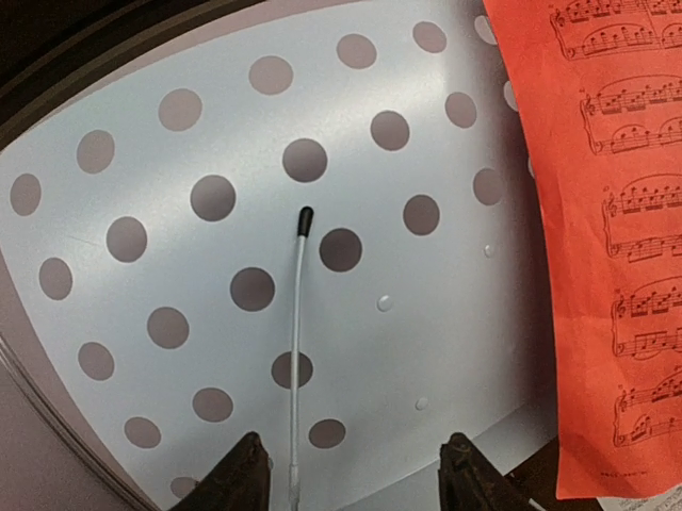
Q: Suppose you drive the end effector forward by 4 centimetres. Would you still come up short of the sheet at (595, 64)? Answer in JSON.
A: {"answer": true}
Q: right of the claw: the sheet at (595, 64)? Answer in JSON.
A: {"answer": true}
